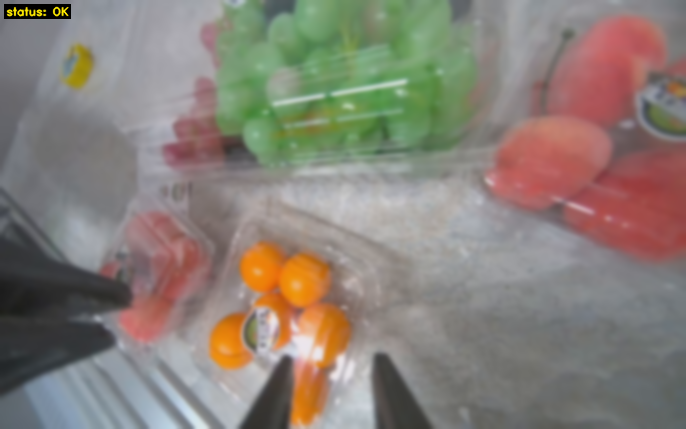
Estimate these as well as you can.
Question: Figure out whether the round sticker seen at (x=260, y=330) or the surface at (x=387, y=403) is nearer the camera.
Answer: surface at (x=387, y=403)

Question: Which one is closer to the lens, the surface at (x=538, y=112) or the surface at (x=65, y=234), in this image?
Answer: surface at (x=538, y=112)

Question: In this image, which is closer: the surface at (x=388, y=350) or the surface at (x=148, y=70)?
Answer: surface at (x=388, y=350)

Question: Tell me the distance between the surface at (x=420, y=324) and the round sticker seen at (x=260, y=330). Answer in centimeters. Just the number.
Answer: 9.7

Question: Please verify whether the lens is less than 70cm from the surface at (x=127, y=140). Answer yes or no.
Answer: yes

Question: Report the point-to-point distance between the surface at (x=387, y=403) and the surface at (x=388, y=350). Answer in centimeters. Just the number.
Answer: 8.3

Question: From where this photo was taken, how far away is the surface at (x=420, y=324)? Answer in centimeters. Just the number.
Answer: 14.0

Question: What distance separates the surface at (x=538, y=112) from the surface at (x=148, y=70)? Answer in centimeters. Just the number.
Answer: 39.1

